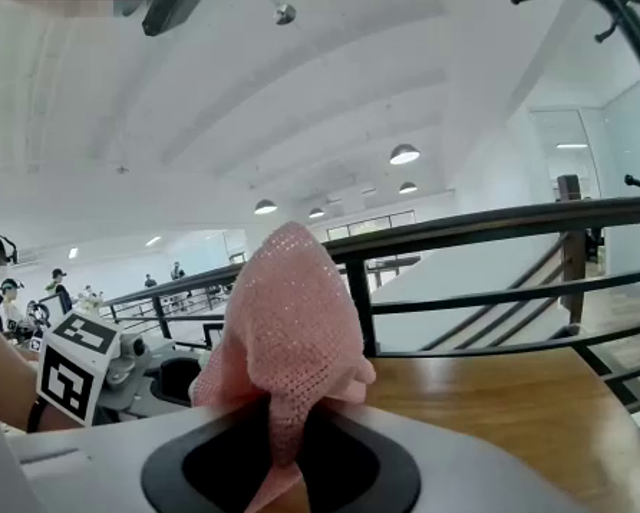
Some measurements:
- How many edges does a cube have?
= 12 edges
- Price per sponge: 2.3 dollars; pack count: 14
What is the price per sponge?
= 2.3 dollars
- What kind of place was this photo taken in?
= A bright indoor space with white walls
- Work out how far pixel (224, 213) is from the camera's viewpoint. (in meters) Leave out the unit.
= 5.76
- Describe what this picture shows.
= A gripper holds up a pink knitted cloth near a black metal railing, with a wooden surface below, hanging lamps above and several people in the background on the left.
- The cloth at (287, 326) vs pixel (406, 137), which is nearer the lens?
= cloth at (287, 326)
